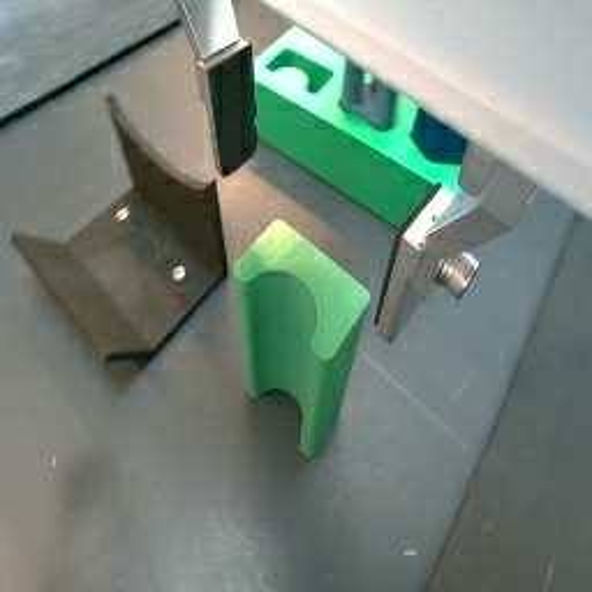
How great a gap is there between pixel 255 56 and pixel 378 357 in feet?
1.11

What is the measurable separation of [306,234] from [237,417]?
137 mm

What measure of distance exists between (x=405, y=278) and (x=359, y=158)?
21.3cm

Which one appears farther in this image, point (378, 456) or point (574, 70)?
point (378, 456)

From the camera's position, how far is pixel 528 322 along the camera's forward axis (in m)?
0.28

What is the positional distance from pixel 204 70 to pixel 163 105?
312mm

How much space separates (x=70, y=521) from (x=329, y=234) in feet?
0.80

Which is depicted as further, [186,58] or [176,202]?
[186,58]

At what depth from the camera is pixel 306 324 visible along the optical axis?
0.616 feet

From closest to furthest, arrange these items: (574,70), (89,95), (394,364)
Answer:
1. (574,70)
2. (394,364)
3. (89,95)

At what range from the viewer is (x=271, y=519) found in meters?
0.22

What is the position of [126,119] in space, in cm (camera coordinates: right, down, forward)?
(-13.0, -10.6, 28.6)

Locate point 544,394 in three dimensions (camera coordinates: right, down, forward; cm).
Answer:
(16.4, 4.7, 22.9)

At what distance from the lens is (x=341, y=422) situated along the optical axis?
245mm

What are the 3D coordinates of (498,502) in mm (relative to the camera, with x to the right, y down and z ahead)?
(118, 88, 202)

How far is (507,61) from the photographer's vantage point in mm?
63

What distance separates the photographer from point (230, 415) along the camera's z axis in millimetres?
246

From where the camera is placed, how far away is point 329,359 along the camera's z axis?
0.504 ft

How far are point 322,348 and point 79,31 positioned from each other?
1.461 feet

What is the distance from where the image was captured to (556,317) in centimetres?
26.4

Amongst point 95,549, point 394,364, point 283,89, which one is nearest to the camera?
point 95,549

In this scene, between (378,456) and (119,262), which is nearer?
(378,456)

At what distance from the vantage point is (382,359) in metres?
0.27
